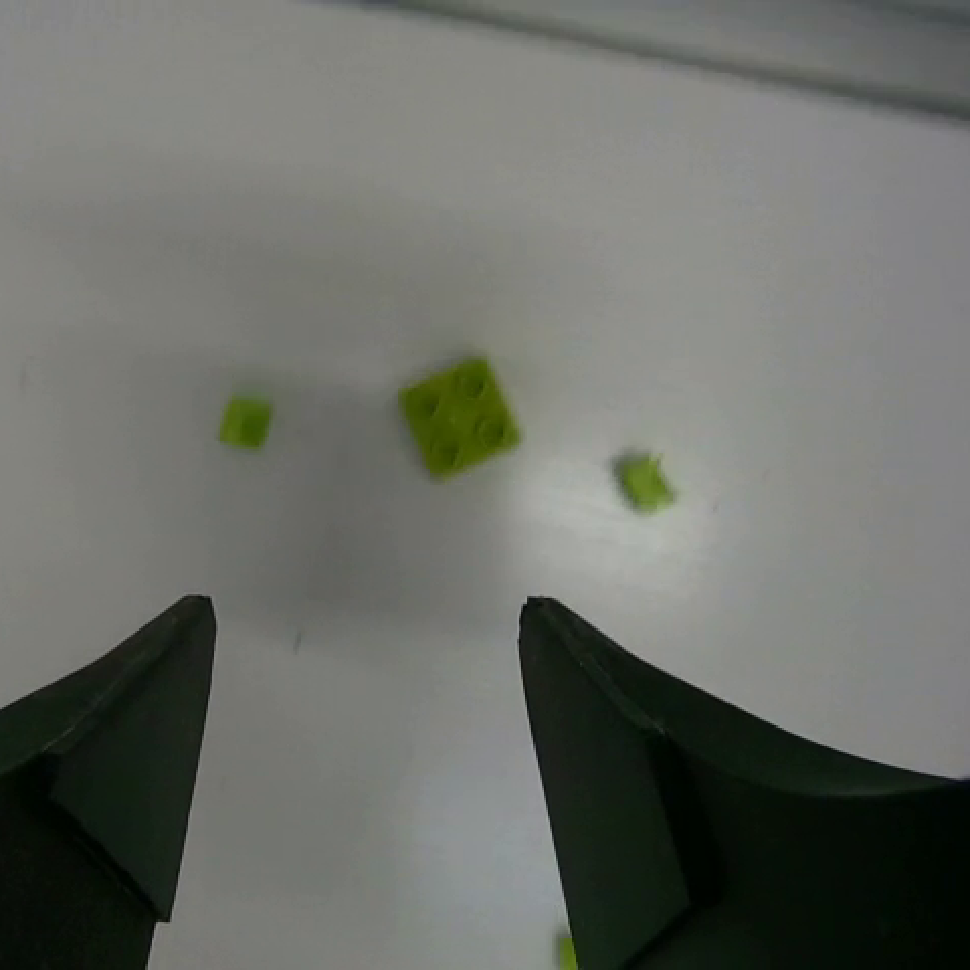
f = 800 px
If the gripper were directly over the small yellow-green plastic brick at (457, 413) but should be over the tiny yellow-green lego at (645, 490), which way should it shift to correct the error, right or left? right
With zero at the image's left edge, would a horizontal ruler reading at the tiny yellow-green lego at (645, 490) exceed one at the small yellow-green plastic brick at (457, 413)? yes
